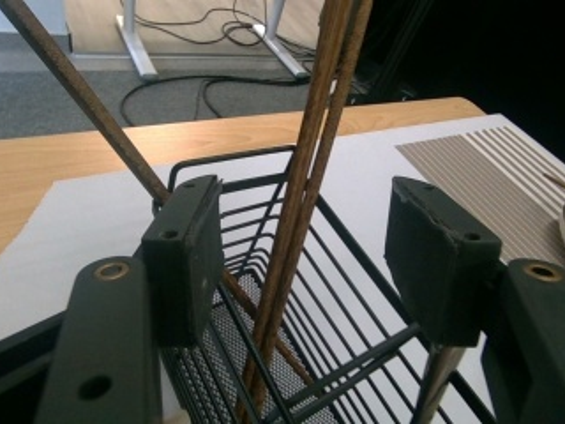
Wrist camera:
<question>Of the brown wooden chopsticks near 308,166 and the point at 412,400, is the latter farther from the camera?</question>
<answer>yes</answer>
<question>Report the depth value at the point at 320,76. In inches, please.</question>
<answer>7.1</answer>
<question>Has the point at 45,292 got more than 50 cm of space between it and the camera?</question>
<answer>no</answer>
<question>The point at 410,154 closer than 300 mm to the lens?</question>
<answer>no</answer>
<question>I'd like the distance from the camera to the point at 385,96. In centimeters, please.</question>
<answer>180.4</answer>
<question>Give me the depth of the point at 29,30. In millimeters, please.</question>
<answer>124</answer>
